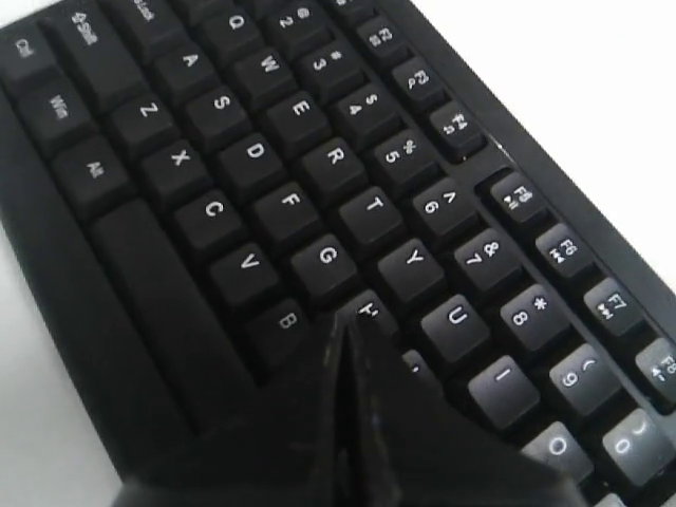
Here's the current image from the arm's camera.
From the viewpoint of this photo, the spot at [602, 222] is 0.150 metres away.
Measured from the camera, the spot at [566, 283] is 0.140 metres away.
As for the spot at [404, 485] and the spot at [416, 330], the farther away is the spot at [416, 330].
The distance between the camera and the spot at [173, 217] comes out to 0.143 metres.
